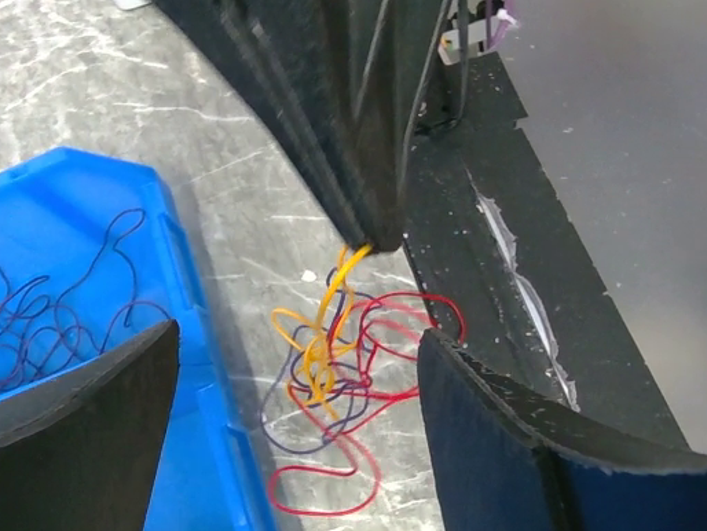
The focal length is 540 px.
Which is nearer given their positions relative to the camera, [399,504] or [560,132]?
[399,504]

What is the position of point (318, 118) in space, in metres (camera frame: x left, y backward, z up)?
(0.008, -0.117, 0.032)

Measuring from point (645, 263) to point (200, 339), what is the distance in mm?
305

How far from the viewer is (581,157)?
411 millimetres

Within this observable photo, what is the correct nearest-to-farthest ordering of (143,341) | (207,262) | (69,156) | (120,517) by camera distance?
(120,517), (143,341), (69,156), (207,262)

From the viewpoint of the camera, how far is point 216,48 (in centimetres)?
11.2

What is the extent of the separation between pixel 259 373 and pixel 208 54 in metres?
0.296

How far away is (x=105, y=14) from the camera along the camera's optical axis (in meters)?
0.508

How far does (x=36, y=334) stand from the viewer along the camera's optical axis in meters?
0.399

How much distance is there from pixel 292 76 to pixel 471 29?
1.285ft

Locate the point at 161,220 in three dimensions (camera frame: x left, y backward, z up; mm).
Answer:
(133, -366, 31)

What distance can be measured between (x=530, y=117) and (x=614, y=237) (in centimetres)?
11.1

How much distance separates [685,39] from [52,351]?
0.546m

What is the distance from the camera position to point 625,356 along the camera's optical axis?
0.361 meters

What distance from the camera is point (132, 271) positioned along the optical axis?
40.1 cm

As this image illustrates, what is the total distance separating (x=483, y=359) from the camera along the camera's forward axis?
371mm

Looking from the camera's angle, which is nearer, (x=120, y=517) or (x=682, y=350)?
(x=120, y=517)

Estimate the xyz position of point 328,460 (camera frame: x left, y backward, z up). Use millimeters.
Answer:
(17, -358, -131)

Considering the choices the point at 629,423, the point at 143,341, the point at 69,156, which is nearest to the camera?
the point at 143,341

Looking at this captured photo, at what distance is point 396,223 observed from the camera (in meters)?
0.139

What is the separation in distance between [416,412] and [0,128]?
1.461 feet

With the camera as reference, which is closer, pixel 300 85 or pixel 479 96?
pixel 300 85

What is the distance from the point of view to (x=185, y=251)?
38.4 cm
